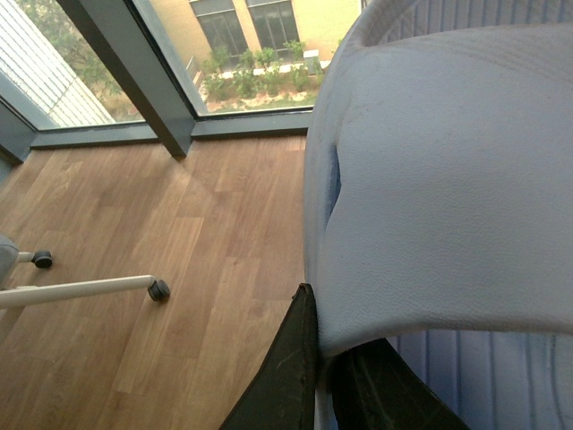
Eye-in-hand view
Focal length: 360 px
Input: How far into the scene is point (x=429, y=30), counting from the camera? A rough figure will do.
Output: 5 inches
Input: Q: distance between point (x=429, y=30) and point (x=99, y=193)? A rough figure will do.
Output: 52 inches
Input: How much distance lies between point (x=33, y=378) and point (x=396, y=94), point to point? A rough figure will do.
Output: 44 inches
Input: What's the distance from my viewpoint to point (x=99, y=193)? A rough figure will do.
Output: 49 inches
Input: What's the distance to point (x=161, y=204) from the camera position? A rough figure will do.
Output: 45 inches
Input: Could you figure out which of point (x=33, y=378) and point (x=355, y=124) is farther away?
Output: point (x=33, y=378)
Input: Which is farther from the spot the photo was taken from, point (x=396, y=94) or point (x=278, y=417)?
Output: point (x=396, y=94)
Input: Determine the distance from point (x=161, y=204) to point (x=355, y=124). A rough figure will do.
Output: 44 inches
